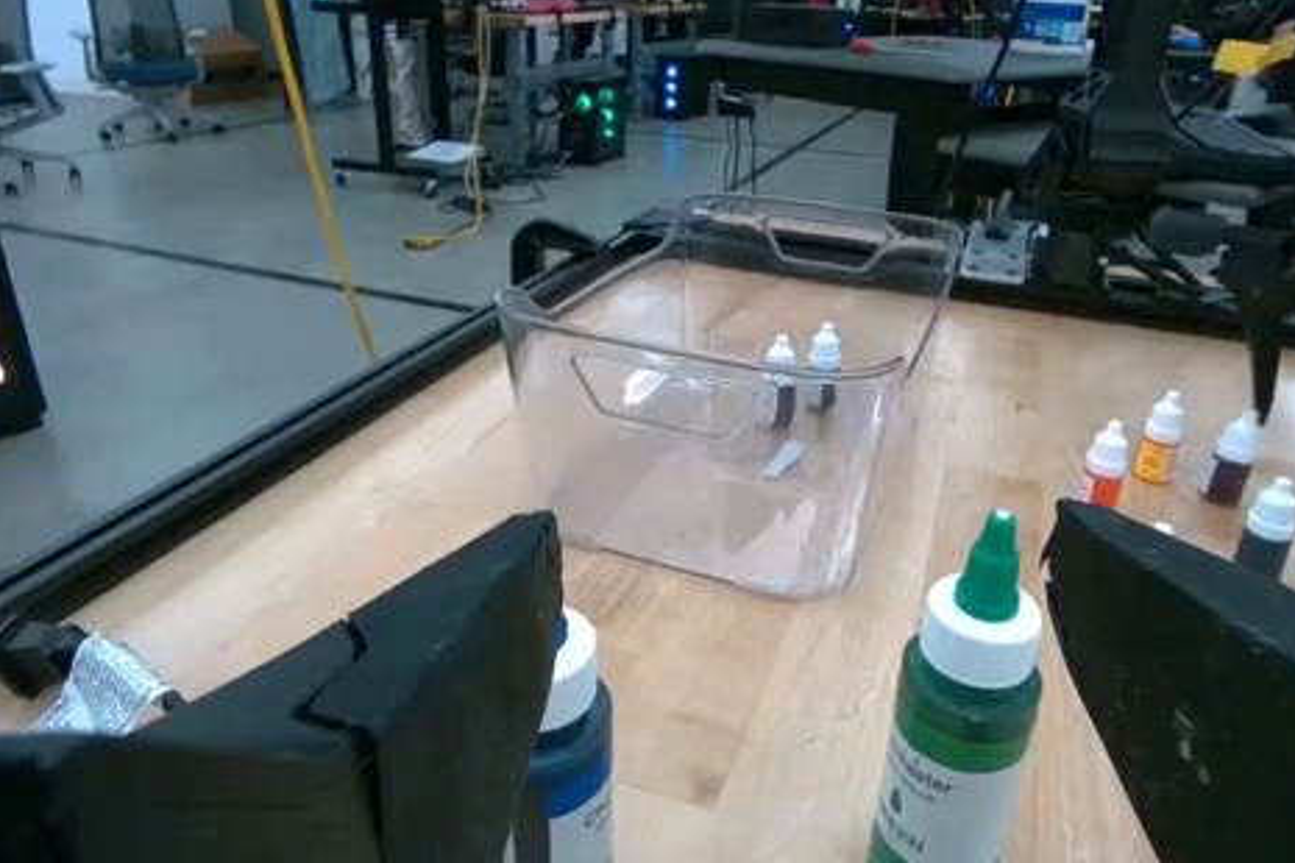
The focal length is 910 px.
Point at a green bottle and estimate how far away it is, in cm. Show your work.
Pixel: (970, 680)
Edges: (902, 679), (1036, 703)
Apparent span = √((1036 - 902)² + (703 - 679)²) = 136 px
Actual span ≈ 3.2 cm
Distance = focal length · actual span / apparent span = 910 · 3.2 / 136 = 21.4 cm
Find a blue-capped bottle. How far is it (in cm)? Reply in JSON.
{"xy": [580, 811], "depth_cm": 21.2}
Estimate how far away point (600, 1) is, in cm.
355.5
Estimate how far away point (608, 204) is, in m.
3.272
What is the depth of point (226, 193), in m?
3.689
